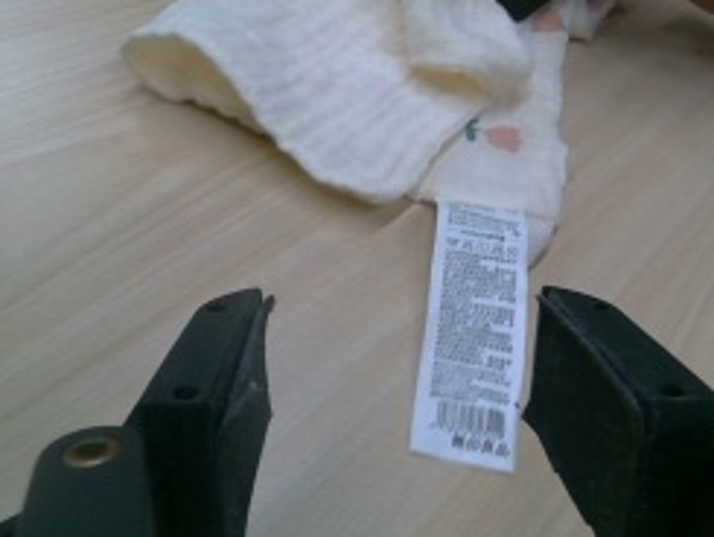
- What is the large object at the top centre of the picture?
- A cream-coloured, textured cloth
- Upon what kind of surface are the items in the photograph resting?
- The items are resting on a light surface with a wood-grain appearance.
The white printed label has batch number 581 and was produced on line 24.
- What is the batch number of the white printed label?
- The batch number of the white printed label is 581.
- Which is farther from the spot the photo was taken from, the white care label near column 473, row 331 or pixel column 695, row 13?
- pixel column 695, row 13
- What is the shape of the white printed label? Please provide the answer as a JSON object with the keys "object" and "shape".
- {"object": "white printed label", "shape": "elongated rectangle"}
